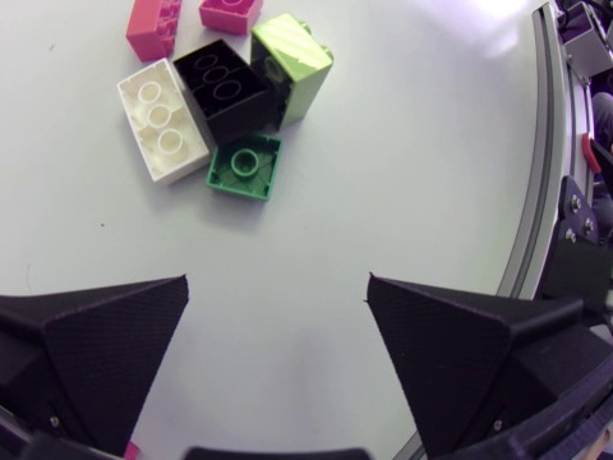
Question: Compute the depth difference, pixel [516, 271] minus the black brick at [222, 83]. Give it in cm.
Answer: 6.7cm.

Question: How much extra distance from the camera does the white brick at [164, 122] have compared with the lime brick at [295, 58] (cm)?
Answer: 3.0cm.

Question: I'd like the distance from the camera to the small green brick at [244, 166]. Give it in cm.
Answer: 14.1cm.

